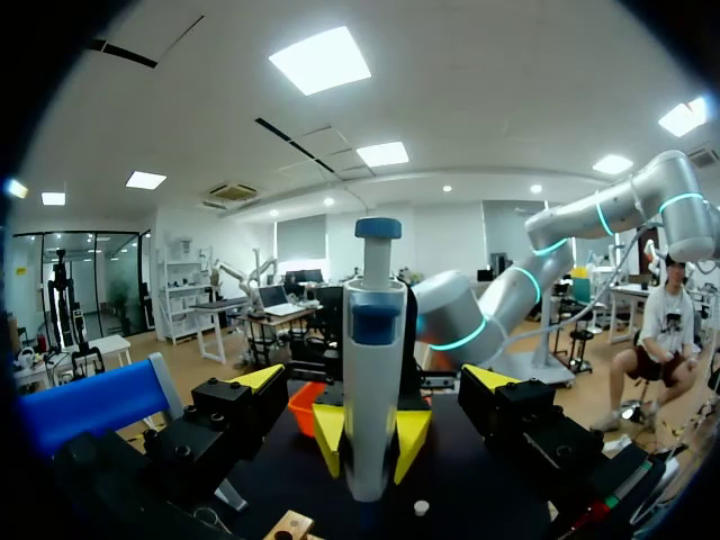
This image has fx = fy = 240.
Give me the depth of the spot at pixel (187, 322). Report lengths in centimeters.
343 cm
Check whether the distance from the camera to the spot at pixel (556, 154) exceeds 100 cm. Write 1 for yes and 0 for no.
1
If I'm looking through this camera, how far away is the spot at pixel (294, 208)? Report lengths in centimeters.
491 cm
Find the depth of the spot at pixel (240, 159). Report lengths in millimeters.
2435 mm
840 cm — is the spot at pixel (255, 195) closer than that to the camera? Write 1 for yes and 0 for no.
1
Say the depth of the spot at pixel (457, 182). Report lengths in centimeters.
369 cm
